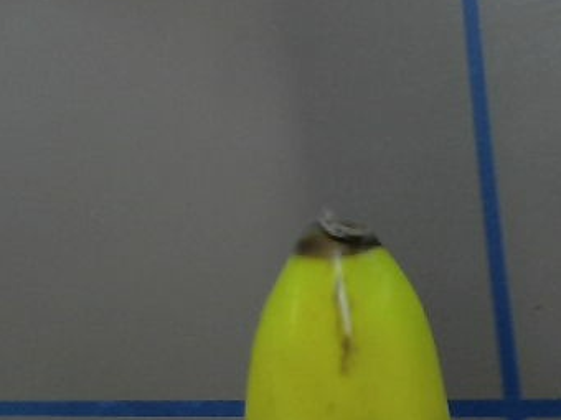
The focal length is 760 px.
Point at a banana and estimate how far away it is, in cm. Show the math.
Pixel: (345, 402)
Opposite edges: (251, 362), (438, 362)
Apparent span = 438 - 251 = 187 px
Actual span ≈ 3.5 cm
Depth = focal length · actual span / apparent span = 760 · 3.5 / 187 = 14.2 cm
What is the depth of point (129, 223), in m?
0.55
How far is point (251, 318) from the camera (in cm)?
50.2
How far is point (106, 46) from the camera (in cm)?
59.0
